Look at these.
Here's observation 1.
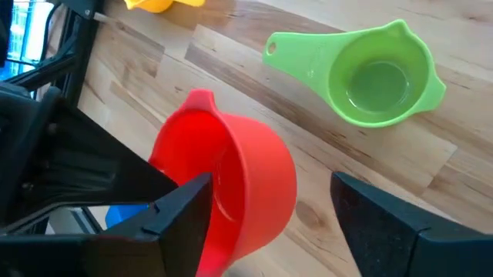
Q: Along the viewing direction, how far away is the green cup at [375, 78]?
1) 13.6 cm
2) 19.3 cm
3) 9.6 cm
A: 2)
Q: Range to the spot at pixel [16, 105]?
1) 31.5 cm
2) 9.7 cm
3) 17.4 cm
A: 2)
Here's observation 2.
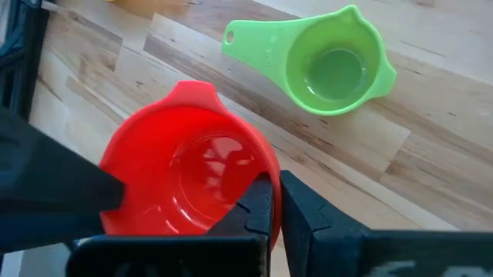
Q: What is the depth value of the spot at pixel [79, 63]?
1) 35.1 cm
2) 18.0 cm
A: 1)
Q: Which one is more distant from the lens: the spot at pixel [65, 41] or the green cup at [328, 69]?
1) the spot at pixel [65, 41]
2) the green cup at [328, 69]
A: 1)
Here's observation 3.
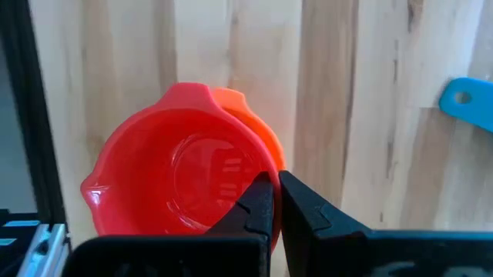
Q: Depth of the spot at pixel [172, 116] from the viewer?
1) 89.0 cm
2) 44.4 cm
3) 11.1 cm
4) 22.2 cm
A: 3)
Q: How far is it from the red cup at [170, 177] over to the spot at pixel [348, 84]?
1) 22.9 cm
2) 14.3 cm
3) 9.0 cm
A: 2)
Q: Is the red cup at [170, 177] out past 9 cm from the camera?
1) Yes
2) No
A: 1)
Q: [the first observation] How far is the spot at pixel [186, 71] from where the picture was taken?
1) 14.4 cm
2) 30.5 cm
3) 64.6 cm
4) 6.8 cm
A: 2)
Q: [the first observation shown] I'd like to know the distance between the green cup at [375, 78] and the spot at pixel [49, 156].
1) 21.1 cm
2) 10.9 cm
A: 1)
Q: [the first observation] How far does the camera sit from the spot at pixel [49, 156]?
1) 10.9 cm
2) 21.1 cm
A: 1)
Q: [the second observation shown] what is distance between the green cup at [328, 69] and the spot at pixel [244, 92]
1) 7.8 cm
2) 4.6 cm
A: 1)
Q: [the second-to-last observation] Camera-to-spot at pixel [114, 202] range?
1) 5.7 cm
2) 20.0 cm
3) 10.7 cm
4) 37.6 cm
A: 3)
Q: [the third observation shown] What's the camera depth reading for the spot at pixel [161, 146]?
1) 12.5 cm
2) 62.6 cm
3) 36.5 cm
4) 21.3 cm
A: 1)
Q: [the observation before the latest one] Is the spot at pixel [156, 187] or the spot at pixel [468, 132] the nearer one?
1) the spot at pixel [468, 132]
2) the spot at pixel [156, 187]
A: 2)
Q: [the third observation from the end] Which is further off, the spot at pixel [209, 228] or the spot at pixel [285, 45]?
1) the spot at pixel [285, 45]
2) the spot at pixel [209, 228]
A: 1)
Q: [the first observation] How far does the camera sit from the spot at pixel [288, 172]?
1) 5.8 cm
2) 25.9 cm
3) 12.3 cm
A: 3)
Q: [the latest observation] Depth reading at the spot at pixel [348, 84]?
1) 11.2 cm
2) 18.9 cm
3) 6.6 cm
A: 2)
